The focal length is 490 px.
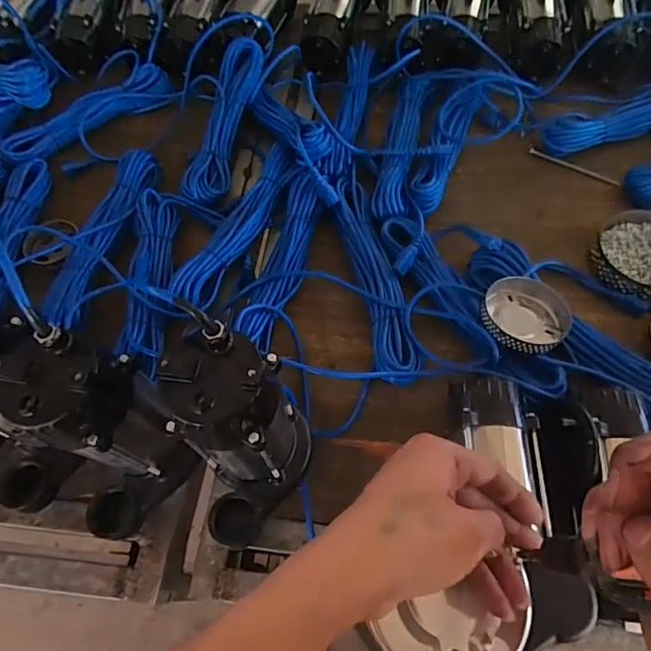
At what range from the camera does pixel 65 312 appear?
690 millimetres

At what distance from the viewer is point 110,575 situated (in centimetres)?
58.0

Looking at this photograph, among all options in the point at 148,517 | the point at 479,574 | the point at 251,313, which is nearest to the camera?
the point at 479,574

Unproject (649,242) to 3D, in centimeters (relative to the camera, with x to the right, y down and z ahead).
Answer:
(48.9, -12.5, 74.2)

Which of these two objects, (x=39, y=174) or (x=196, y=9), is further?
(x=196, y=9)

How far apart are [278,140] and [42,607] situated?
52.13 inches

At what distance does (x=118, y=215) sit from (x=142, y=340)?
25.3 centimetres

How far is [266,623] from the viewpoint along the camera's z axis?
0.231 meters

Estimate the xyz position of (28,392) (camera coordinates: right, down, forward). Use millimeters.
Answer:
(-236, 53, 392)

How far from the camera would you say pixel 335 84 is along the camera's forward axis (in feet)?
3.206

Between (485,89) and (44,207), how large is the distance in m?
0.818

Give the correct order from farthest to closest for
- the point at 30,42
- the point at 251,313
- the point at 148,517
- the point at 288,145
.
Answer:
the point at 30,42 > the point at 288,145 > the point at 251,313 > the point at 148,517

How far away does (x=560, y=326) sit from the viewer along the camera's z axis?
2.087 feet

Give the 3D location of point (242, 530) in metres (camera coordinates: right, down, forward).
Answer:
(-0.090, 0.223, 0.533)

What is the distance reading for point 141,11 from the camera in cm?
103.2

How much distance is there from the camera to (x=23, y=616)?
1277mm

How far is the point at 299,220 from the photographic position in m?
0.775

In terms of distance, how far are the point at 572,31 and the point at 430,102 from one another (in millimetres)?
331

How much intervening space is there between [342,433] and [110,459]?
279mm

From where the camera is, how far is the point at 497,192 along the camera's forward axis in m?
0.850

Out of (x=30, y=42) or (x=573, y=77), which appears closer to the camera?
(x=573, y=77)

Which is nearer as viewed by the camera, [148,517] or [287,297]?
[148,517]

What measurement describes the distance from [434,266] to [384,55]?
1.608 ft
